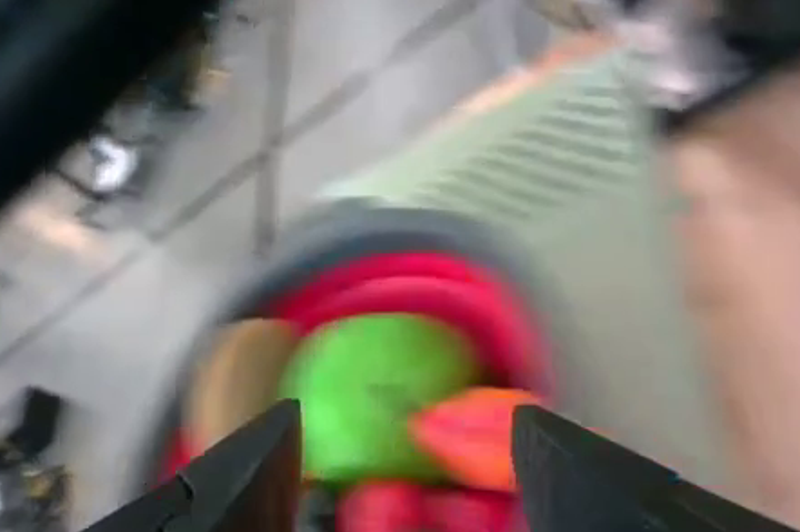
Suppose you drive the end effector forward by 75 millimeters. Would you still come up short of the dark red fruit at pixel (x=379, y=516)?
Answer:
No.
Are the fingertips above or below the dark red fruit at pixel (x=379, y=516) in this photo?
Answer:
Above.
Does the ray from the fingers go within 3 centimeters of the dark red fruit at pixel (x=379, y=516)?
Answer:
No.
